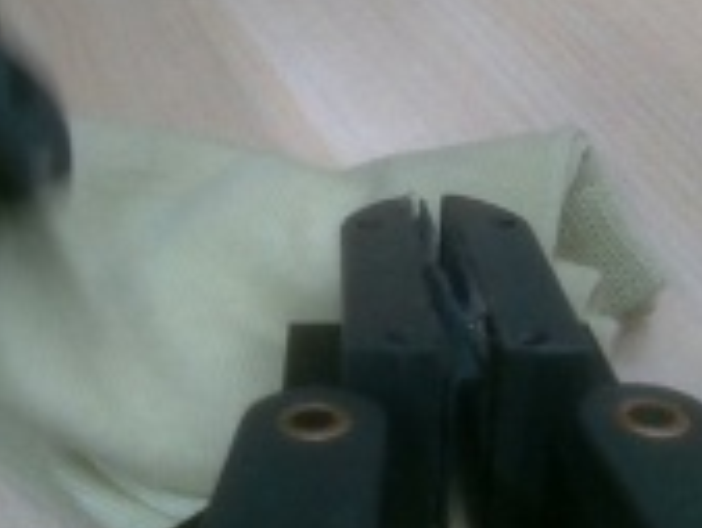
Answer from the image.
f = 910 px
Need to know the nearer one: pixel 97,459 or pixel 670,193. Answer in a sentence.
It looks like pixel 97,459 is nearer.
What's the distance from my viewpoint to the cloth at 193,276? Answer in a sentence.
The cloth at 193,276 sits about 116mm away.
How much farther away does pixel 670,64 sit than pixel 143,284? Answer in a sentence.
It's 35mm deeper.
